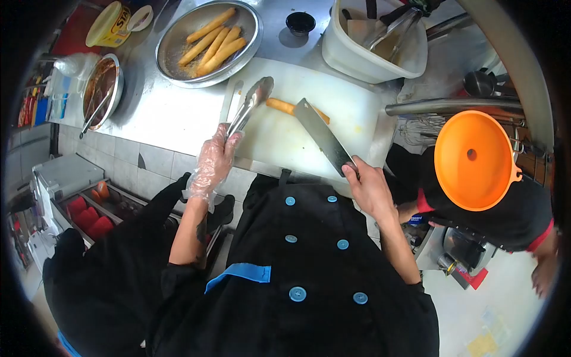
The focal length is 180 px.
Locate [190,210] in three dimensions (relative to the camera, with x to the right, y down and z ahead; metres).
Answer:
(-0.195, 0.046, 0.337)

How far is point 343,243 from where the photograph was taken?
28.0 cm

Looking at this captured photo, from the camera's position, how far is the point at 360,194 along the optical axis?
314 mm

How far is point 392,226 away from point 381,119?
0.982 ft

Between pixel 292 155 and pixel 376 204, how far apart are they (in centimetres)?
23.4

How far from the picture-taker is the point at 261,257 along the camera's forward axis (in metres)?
0.23

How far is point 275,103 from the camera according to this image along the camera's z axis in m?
0.38

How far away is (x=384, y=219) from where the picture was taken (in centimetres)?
29.4

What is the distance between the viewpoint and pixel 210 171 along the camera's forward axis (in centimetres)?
33.7

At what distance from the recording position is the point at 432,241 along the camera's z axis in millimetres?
968

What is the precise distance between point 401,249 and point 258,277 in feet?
0.91

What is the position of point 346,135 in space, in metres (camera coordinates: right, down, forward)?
(0.155, -0.133, 0.438)

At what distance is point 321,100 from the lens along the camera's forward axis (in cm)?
40.7

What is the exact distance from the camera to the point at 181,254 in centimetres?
31.6

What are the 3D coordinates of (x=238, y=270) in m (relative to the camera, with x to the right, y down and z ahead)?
(-0.058, 0.102, 0.204)

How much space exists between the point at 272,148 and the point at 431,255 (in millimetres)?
1389

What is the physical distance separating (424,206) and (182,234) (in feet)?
2.27
